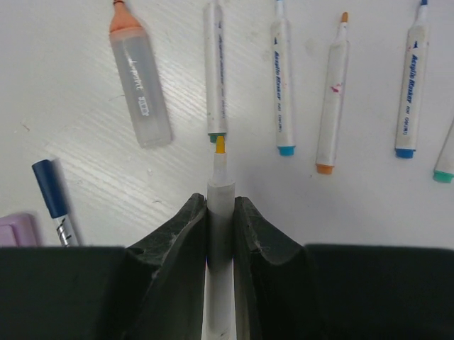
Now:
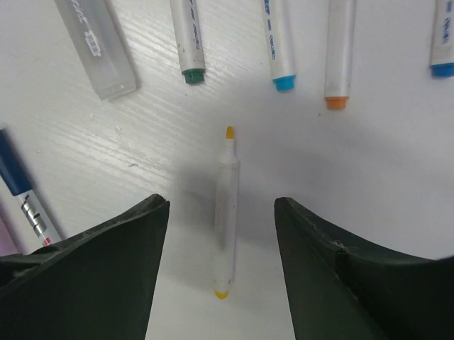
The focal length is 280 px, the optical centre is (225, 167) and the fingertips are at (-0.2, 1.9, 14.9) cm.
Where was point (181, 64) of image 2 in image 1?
[209, 128]
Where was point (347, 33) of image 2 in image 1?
[336, 120]
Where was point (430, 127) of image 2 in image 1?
[394, 193]
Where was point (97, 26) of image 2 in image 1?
[148, 93]
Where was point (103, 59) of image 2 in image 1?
[150, 118]
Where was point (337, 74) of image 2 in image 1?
[327, 148]
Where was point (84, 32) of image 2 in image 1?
[138, 97]
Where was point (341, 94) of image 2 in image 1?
[329, 163]
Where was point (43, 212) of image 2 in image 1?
[73, 235]
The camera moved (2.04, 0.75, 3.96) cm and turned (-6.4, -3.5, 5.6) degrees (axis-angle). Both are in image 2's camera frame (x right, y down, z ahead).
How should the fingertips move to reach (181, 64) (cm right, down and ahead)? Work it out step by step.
In image 1: (209, 128)
Lens distortion: small
With the camera's turn undone = (209, 128) rotated by (6.4, 3.5, -5.6) degrees = (221, 97)
Disparity in x = 221 - 181 = 40 px
Pixels from centre = 221 - 225 = -4 px
Depth = (focal length * move right - pixels from centre * move ahead) / disparity = (280 * 2.04 - (-4) * 3.96) / 40 = (571.2 - (-15.84)) / 40 = 587.04 / 40 = 14.7 cm
Right of the camera = (x - centre x) * depth / focal length = (181 - 225) * 14.7 / 280 = -2.3 cm
Down from the camera = (y - centre y) * depth / focal length = (64 - 167) * 14.7 / 280 = -5.4 cm
From the fingertips = (right, down, depth) - fingertips = (-2.3, -5.4, 14.7) - (-0.2, 1.9, 14.9) = (-2.1, -7.3, -0.2) cm
Would closing now pinch that exact spot? no
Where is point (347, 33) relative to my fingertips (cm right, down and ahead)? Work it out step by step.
In image 1: (336, 120)
Lens distortion: small
With the camera's turn undone = (336, 120) rotated by (6.4, 3.5, -5.6) degrees = (353, 73)
Disparity in y = 73 - 33 = 40 px
Pixels from centre = 73 - 167 = -94 px
Depth = (focal length * move down - pixels from centre * move ahead) / disparity = (280 * 0.75 - (-94) * 3.96) / 40 = (210 - (-372.24)) / 40 = 582.24 / 40 = 14.6 cm
Right of the camera ≈ 6.5 cm
Down from the camera ≈ -7.1 cm
From the fingertips = (right, down, depth) - fingertips = (6.5, -7.1, 14.6) - (-0.2, 1.9, 14.9) = (6.7, -9.0, -0.3) cm
Would closing now pinch that exact spot? no
